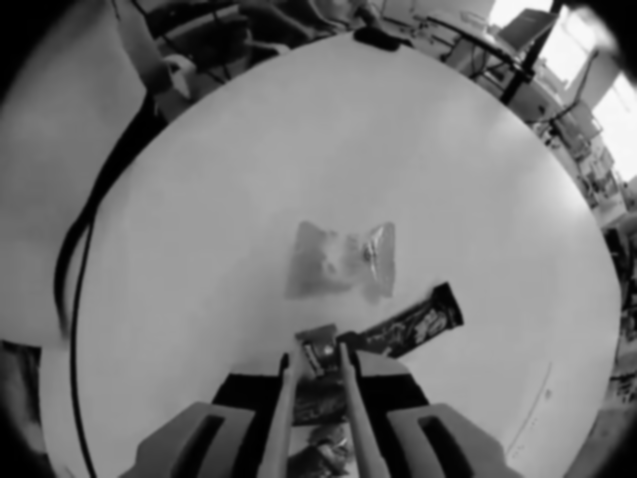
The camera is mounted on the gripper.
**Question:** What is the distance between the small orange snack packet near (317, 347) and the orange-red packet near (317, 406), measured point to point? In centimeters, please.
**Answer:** The small orange snack packet near (317, 347) and the orange-red packet near (317, 406) are 4.2 centimeters apart.

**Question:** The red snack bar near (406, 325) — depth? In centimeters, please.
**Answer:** From the look of it, the red snack bar near (406, 325) is 13.6 centimeters from the camera.

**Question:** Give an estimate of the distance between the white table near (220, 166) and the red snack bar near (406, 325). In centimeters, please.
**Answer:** Measured point to point, the white table near (220, 166) and the red snack bar near (406, 325) are 20.2 centimeters apart.

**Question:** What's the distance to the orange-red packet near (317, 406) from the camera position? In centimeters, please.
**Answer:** The picture puts the orange-red packet near (317, 406) at a depth of 11.5 centimeters.

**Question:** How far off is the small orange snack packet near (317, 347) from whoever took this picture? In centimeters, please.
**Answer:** The estimated depth of the small orange snack packet near (317, 347) from the camera is 13.5 centimeters.

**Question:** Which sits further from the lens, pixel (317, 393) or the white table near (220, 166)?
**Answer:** Of the white table near (220, 166) and pixel (317, 393), the one with the larger depth is the white table near (220, 166).

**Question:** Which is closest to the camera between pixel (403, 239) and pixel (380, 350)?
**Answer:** Between pixel (380, 350) and pixel (403, 239), the nearer to the camera turns out to be pixel (380, 350).

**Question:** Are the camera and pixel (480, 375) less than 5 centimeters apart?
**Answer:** No

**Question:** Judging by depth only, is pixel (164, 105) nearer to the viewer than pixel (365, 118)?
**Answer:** No

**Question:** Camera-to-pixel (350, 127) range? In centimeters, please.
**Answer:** Relative to the camera, pixel (350, 127) sits at a depth of 21.2 centimeters.

